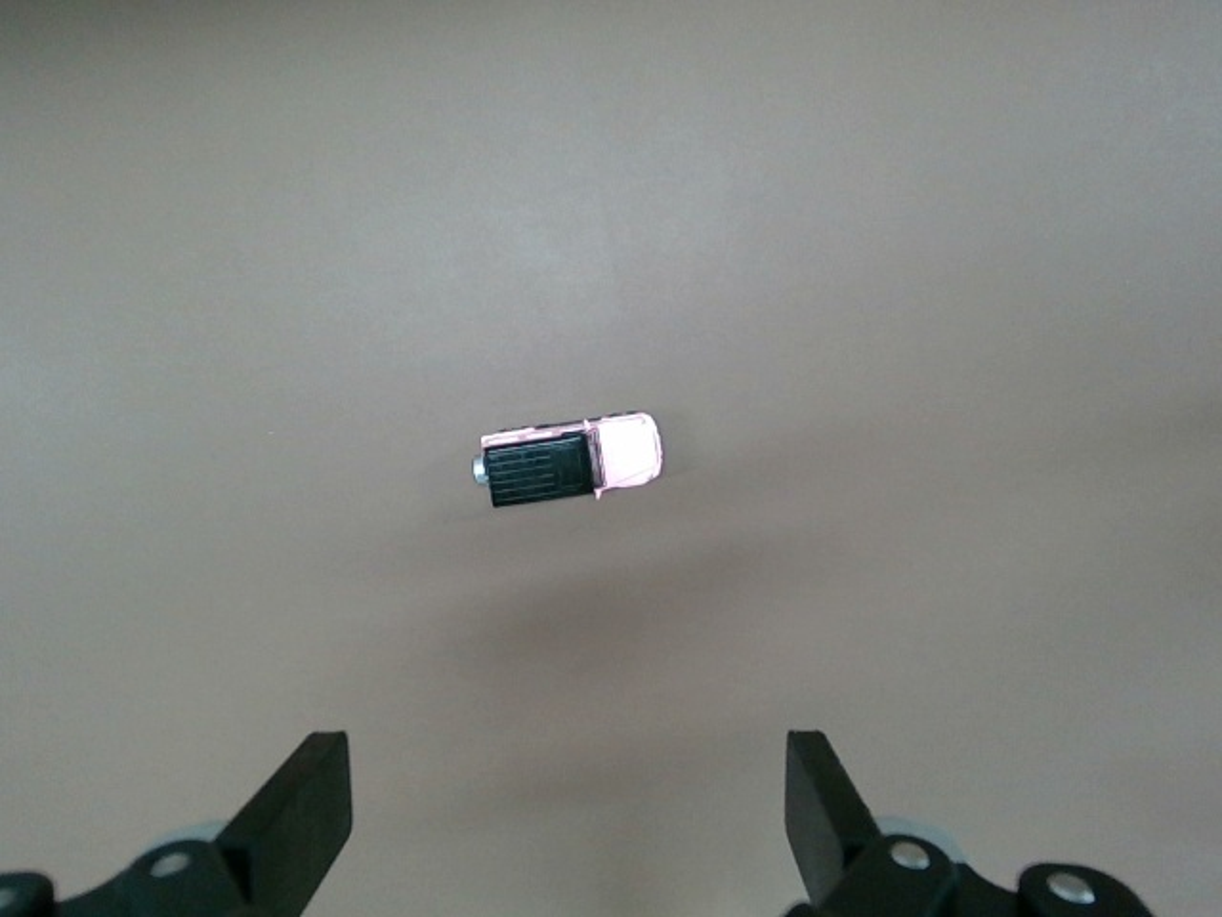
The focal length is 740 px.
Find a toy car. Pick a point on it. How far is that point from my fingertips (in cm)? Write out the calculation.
Where the fingertips would meet: at (570, 746), depth ≈ 16.4 cm
Toy car: at (596, 457), depth ≈ 51.6 cm
Forward = object depth - fingertip depth = 51.6 - 16.4 = 35.2 cm
Right of the fingertips ≈ -0.4 cm
Down from the fingertips ≈ -6.9 cm
Distance = √(forward² + right² + down²) = √(35.2² + (-0.4)² + (-6.9)²) = 35.9 cm
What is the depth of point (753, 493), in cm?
56.0
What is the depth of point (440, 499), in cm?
55.2
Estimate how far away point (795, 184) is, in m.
0.526
